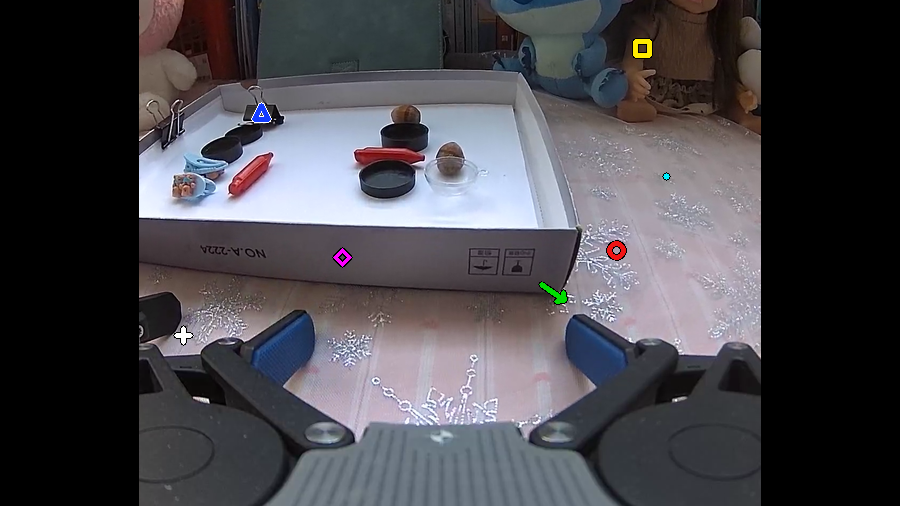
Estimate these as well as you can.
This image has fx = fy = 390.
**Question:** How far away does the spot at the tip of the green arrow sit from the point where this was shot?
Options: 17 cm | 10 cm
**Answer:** 17 cm

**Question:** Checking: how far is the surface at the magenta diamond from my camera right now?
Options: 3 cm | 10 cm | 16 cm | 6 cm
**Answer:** 16 cm

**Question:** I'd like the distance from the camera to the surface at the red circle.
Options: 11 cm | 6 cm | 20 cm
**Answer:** 20 cm

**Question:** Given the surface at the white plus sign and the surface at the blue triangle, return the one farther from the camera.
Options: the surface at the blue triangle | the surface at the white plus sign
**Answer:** the surface at the blue triangle

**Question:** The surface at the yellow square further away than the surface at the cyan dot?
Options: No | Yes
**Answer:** Yes

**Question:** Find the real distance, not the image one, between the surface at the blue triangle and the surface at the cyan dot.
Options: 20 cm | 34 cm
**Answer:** 34 cm

